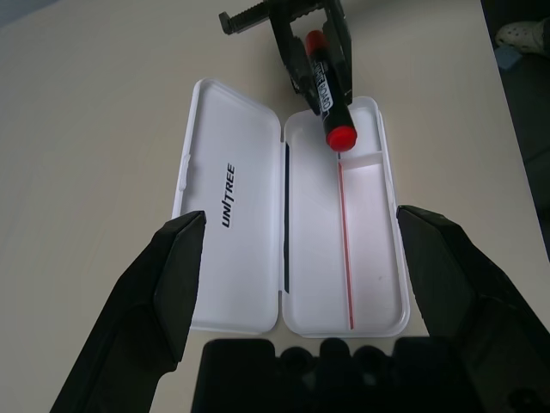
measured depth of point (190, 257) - 10.7 centimetres
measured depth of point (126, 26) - 54.4 centimetres
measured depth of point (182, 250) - 10.1 centimetres
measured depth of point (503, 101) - 26.2 centimetres
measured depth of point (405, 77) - 30.5 centimetres
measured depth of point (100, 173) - 41.0 centimetres
